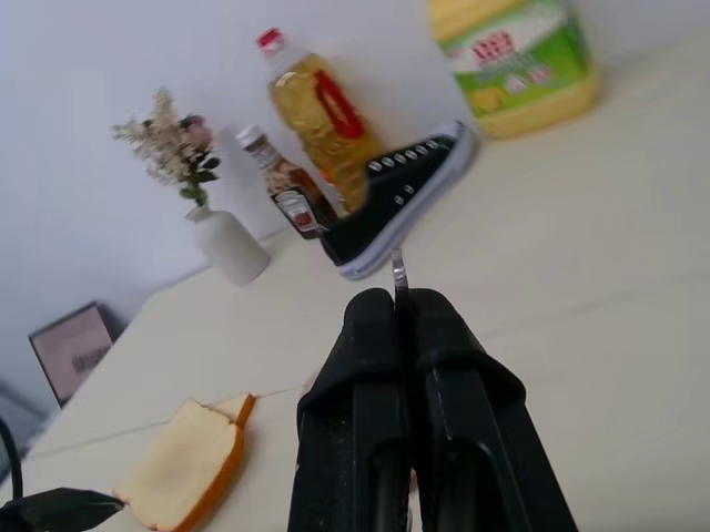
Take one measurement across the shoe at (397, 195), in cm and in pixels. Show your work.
Real size ≈ 8.9 cm
Endpoints: (367, 167), (419, 215)
Apparent size = √((419 − 367)² + (215 − 167)²) = 71 px
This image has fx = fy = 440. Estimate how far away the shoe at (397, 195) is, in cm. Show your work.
Depth = focal length × real size / apparent size = 440 × 8.9 / 71 = 55.2 cm
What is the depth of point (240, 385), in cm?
50.4
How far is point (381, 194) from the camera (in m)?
0.528
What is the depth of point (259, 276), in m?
0.719
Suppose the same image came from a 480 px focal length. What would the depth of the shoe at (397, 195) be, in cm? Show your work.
Depth = focal length × real size / apparent size = 480 × 8.9 / 71 = 60.2 cm
